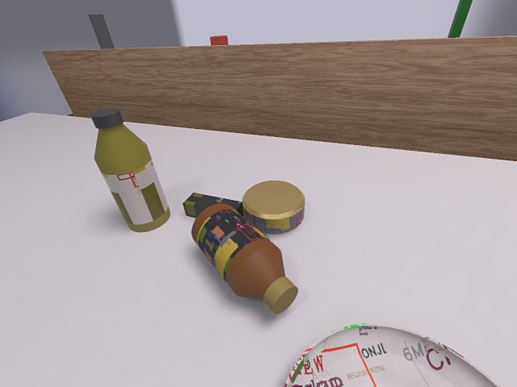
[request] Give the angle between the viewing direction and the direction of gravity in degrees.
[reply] Approx. 54 deg.
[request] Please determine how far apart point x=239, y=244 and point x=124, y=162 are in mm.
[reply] Approx. 166 millimeters.
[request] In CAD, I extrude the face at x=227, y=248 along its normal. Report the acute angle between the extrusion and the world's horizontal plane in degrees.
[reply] Approx. 55 deg.
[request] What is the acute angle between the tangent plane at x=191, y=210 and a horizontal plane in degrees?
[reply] Approx. 90 deg.
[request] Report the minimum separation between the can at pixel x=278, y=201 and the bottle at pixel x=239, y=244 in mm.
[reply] Approx. 14 millimeters.
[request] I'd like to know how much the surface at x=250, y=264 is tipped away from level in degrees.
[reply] Approx. 41 deg.
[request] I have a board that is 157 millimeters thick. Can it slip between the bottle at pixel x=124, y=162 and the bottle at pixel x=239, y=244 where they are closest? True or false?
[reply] False.
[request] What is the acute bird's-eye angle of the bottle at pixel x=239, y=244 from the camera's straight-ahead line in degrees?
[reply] Approx. 35 deg.
